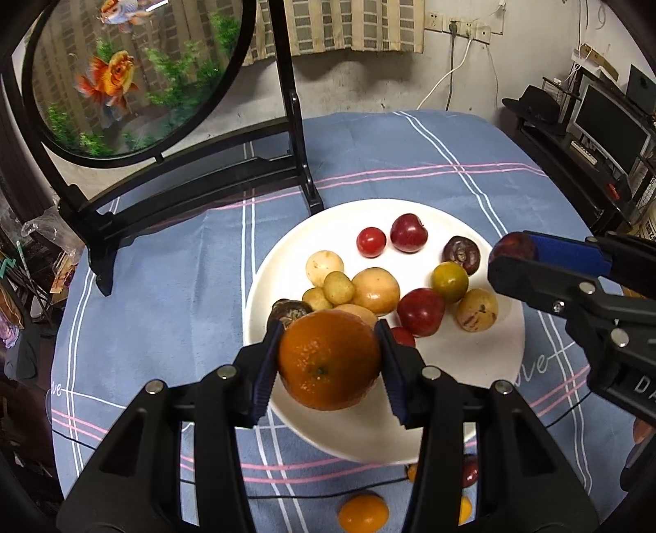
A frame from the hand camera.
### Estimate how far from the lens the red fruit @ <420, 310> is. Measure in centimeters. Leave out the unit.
19.0

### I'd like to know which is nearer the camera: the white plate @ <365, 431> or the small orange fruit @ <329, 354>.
small orange fruit

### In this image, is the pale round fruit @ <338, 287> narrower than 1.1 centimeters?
No.

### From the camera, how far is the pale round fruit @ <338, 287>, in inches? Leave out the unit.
8.0

